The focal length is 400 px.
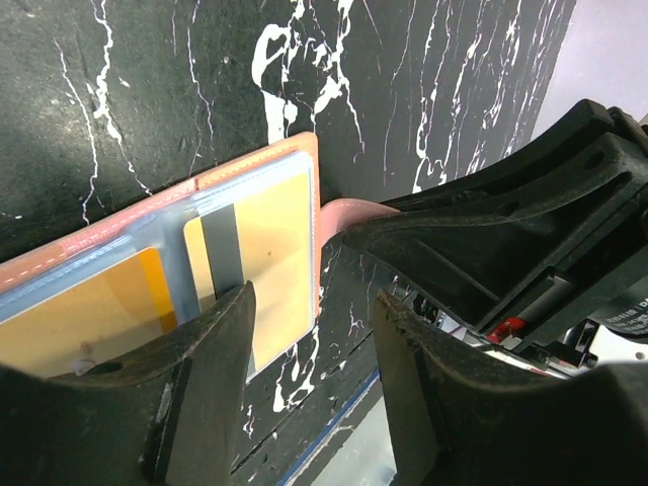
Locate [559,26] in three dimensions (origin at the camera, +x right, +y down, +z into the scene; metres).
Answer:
(0.282, -0.255, 0.456)

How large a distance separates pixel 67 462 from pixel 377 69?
0.186 metres

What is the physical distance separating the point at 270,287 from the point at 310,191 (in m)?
0.042

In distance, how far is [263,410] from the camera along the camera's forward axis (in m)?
0.221

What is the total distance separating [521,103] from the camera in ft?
1.460

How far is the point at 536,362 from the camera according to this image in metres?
0.386

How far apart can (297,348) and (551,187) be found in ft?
0.491

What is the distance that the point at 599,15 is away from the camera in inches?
19.63

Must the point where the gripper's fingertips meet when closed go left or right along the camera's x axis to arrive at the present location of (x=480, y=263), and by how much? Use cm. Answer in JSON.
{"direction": "right", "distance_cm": 7.7}

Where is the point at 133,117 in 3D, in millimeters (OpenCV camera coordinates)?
(-48, -33, 103)

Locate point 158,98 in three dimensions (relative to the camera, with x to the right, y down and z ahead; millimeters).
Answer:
(-43, -40, 107)

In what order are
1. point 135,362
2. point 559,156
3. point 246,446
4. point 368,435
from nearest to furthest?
point 135,362, point 559,156, point 246,446, point 368,435

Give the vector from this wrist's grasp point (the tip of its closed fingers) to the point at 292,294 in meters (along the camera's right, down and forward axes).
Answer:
(-0.009, 0.003, 0.028)

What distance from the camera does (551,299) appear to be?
16.5 cm

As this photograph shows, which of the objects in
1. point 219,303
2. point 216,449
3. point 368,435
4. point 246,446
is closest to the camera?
point 216,449

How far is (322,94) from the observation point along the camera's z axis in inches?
6.34

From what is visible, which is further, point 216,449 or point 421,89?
point 421,89

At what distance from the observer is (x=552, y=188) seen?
0.148 meters

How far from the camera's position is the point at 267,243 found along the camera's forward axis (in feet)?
0.496

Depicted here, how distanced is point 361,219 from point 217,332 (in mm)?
121

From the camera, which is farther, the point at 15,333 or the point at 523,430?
the point at 15,333

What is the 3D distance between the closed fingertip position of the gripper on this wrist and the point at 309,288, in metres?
0.038

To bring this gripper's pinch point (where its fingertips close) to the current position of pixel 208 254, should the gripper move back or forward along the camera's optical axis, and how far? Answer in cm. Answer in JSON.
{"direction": "back", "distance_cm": 2.0}

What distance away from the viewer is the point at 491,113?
0.363 m

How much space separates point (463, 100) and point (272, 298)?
8.67 inches

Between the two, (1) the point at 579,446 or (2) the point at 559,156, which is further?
(2) the point at 559,156

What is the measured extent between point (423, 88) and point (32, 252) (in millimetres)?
213
